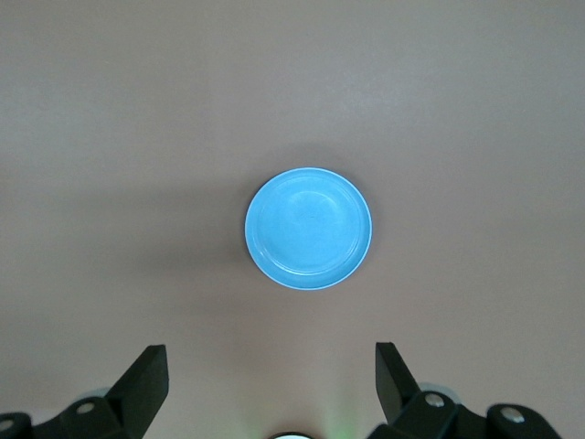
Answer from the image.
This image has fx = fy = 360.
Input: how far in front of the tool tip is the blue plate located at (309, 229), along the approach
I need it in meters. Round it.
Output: 0.41 m
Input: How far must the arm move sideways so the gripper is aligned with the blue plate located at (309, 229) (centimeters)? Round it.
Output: 4 cm right
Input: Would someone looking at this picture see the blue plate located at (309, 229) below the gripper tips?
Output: no
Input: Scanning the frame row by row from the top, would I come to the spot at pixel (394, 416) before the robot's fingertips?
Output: no
